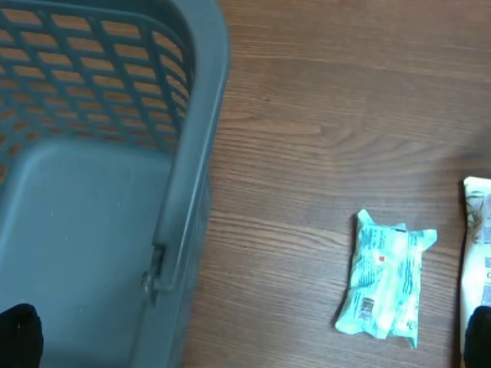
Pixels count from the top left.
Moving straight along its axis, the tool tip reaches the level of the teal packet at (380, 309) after 9.2 in.
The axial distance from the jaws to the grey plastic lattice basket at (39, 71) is 10.4 in.
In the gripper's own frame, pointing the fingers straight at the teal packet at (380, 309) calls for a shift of 5.1 in right and 8.4 in down.
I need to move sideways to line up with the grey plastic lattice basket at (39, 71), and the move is 6.7 in left.
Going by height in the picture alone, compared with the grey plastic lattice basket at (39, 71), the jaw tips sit lower.
